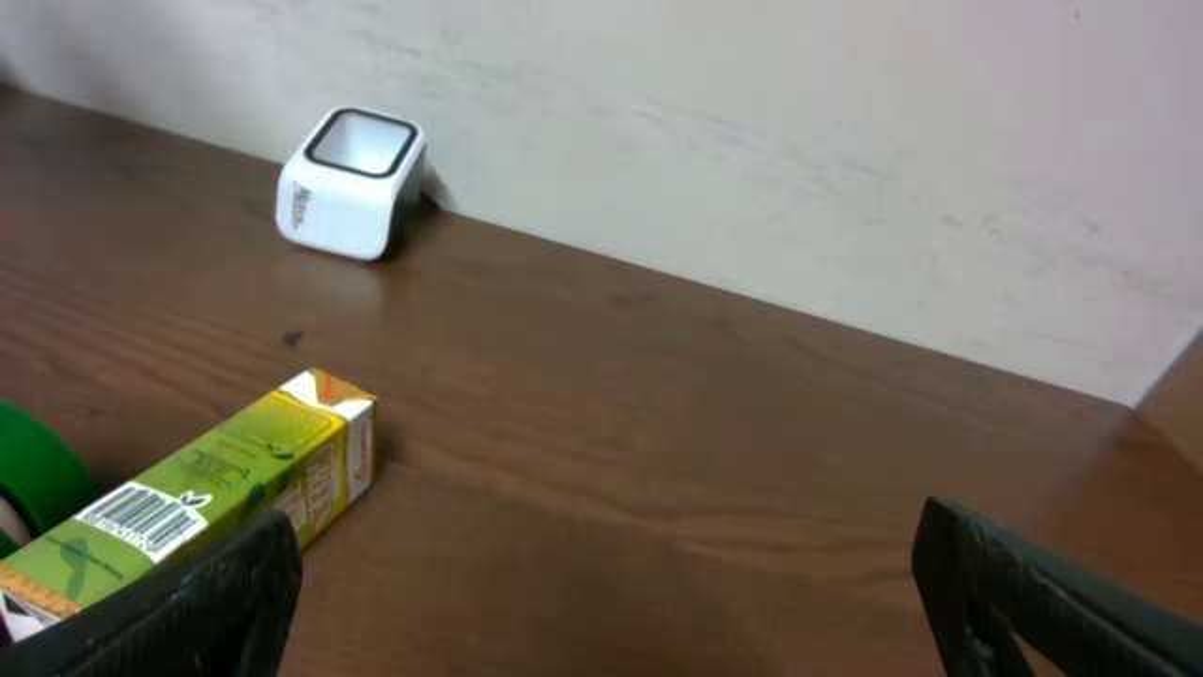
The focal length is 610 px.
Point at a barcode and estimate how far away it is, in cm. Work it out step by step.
Position in the image: (140, 516)
Edges: (129, 542), (157, 491)
Apparent span = √((157 - 129)² + (542 - 491)²) = 58 px
Physical span ≈ 1.8 cm
Distance from the camera = focal length · physical span / apparent span = 610 · 1.8 / 58 = 18.9 cm
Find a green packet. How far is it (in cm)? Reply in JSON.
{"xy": [286, 457], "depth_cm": 23.0}
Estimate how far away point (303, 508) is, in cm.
24.7
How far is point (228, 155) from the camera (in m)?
0.593
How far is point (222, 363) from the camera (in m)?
0.348
